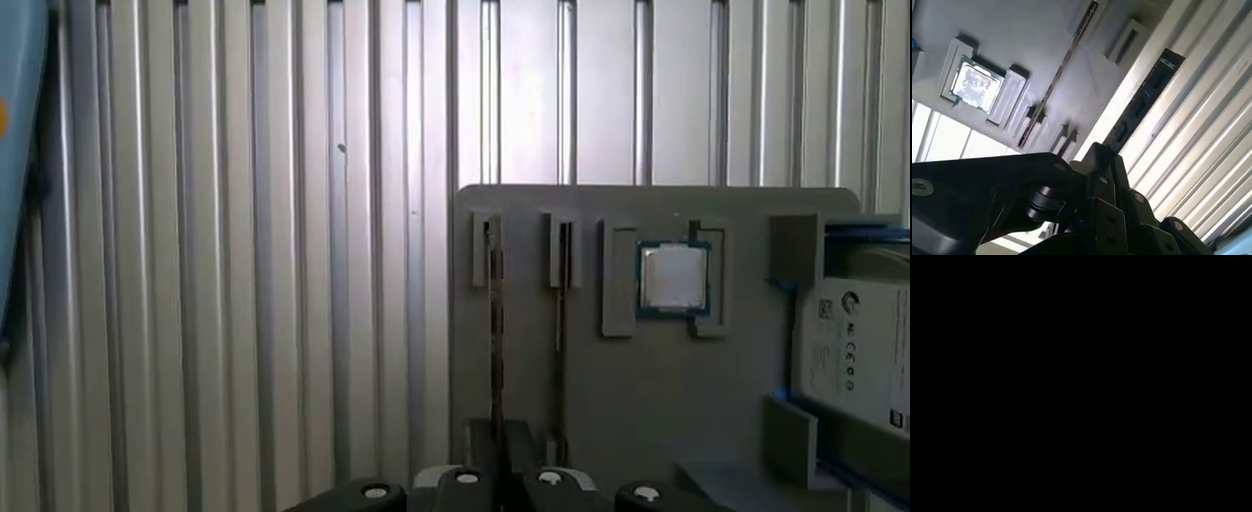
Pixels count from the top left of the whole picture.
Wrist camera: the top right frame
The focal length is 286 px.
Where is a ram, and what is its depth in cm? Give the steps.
Position in the image: (1146, 96)
Edge pixels: (1111, 148), (1175, 53)
Span in pixels = √((1175 - 1111)² + (148 - 53)²) = 115 px
Actual span ≈ 5.5 cm
Depth = focal length × actual span / span in pixels = 286 × 5.5 / 115 = 13.7 cm
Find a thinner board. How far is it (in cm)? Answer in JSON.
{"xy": [1057, 77], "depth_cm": 25.1}
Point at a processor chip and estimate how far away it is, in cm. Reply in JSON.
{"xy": [975, 81], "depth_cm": 24.2}
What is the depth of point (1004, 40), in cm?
23.7
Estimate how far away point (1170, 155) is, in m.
0.302
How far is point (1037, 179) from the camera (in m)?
0.099
